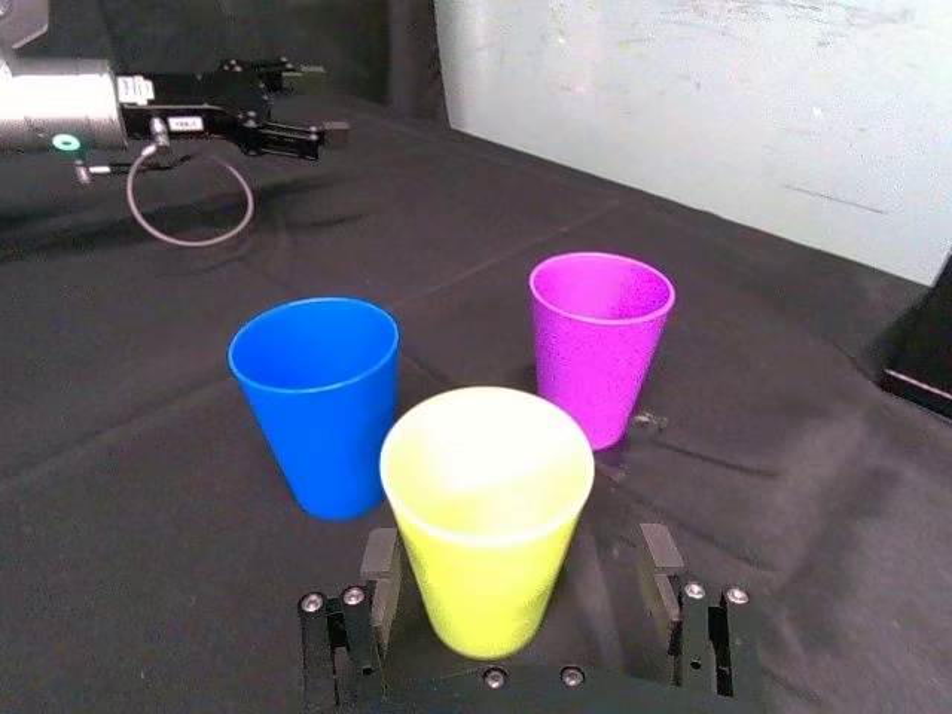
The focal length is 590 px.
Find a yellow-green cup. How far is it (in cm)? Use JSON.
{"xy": [487, 469], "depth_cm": 20.2}
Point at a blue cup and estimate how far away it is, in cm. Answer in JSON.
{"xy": [313, 363], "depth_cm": 26.0}
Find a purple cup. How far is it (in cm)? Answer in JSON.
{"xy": [603, 305], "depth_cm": 30.2}
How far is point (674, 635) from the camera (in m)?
0.150
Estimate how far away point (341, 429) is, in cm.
21.7
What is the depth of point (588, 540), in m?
0.250
